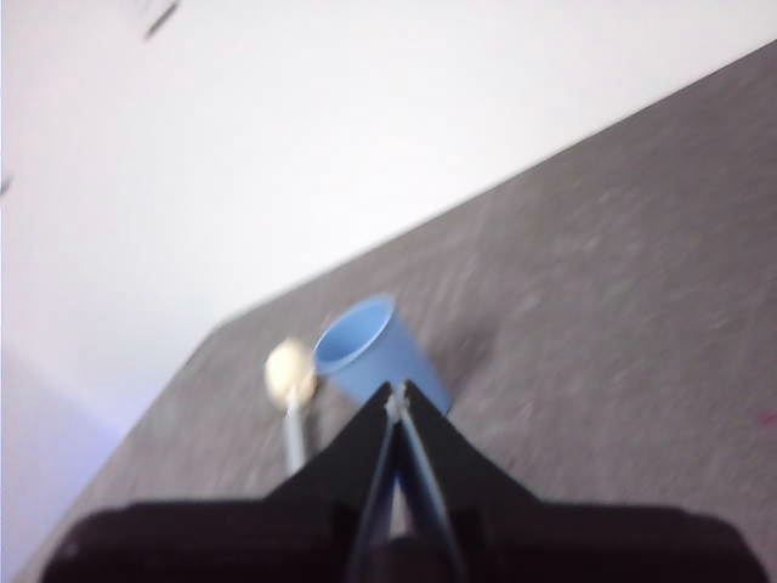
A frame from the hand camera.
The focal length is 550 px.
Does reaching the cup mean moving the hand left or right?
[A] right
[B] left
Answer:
B
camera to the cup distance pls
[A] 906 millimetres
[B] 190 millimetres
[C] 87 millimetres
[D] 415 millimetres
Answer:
D
